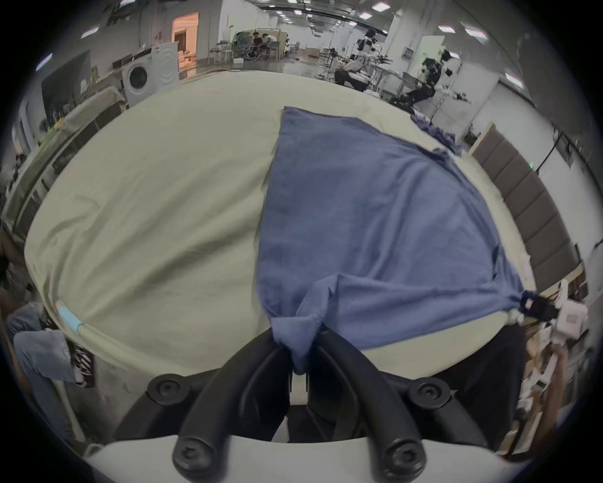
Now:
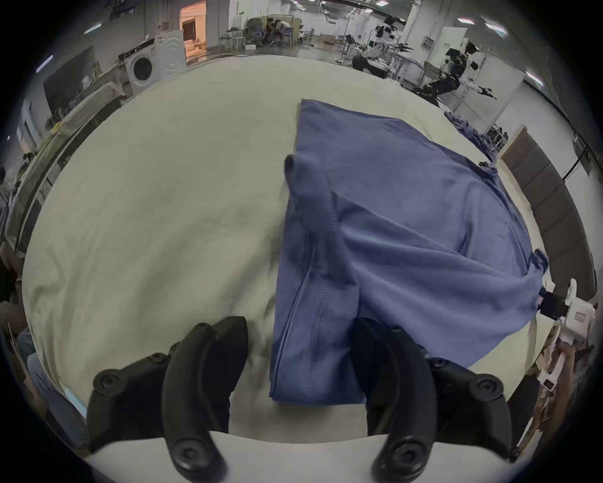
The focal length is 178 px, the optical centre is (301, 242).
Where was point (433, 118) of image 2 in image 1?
[396, 119]
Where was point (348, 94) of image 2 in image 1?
[324, 102]
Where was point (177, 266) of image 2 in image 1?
[219, 173]
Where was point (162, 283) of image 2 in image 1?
[207, 180]
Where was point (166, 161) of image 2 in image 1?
[202, 128]
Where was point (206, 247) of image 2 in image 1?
[237, 166]
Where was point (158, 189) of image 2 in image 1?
[200, 141]
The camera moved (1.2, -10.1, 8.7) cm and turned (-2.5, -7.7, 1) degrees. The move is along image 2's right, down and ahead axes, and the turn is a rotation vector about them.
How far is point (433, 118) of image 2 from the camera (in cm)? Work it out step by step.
Match in image 1: (396, 119)
Lens distortion: too large to triangulate
Estimated depth ≈ 36.6 cm
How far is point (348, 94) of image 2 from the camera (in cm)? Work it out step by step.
Match in image 1: (324, 102)
Lens distortion: too large to triangulate
Estimated depth ≈ 27.4 cm
